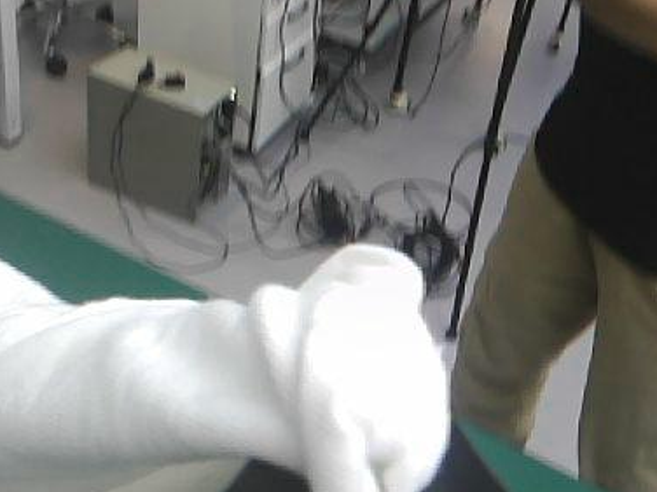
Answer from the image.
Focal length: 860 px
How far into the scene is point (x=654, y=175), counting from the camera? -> Depth: 0.84 metres.
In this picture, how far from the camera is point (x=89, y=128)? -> Estimated at 2.23 metres.
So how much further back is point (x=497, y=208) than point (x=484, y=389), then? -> By about 1.27 metres.
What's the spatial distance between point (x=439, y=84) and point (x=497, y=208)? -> Roughly 0.73 metres in a straight line.
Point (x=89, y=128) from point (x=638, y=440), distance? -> It's about 1.65 metres.
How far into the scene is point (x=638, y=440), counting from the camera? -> 1.03 metres or so.
